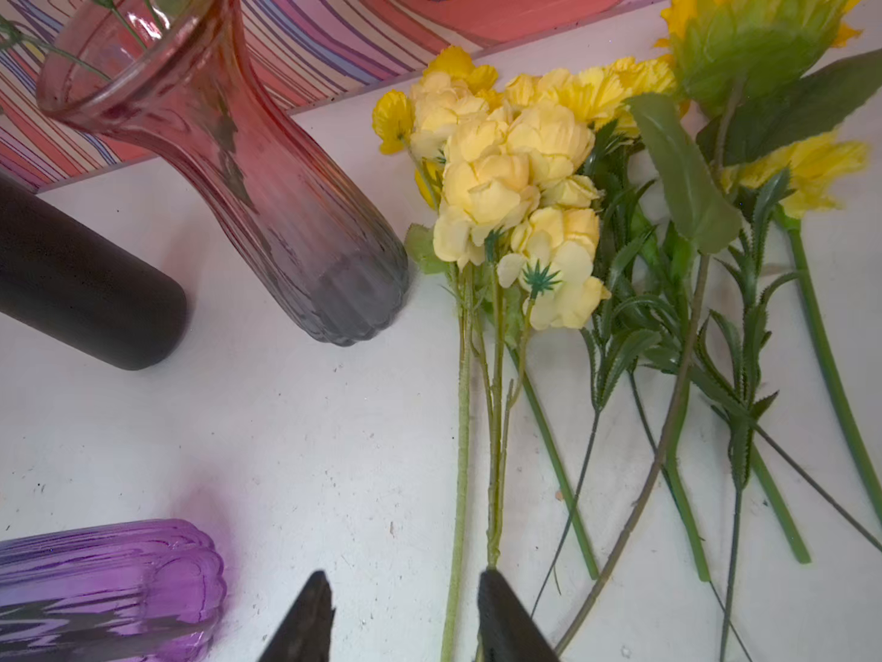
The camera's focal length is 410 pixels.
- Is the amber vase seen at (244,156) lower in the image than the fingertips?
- No.
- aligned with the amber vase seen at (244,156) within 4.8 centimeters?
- no
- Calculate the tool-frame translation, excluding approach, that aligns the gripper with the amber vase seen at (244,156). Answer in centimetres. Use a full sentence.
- To center the amber vase seen at (244,156) on the tool axis, the gripper moves 8.1 centimeters to the left and 8.2 centimeters up.
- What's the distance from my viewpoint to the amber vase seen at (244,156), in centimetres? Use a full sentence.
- The amber vase seen at (244,156) sits 20.5 centimeters from the camera.
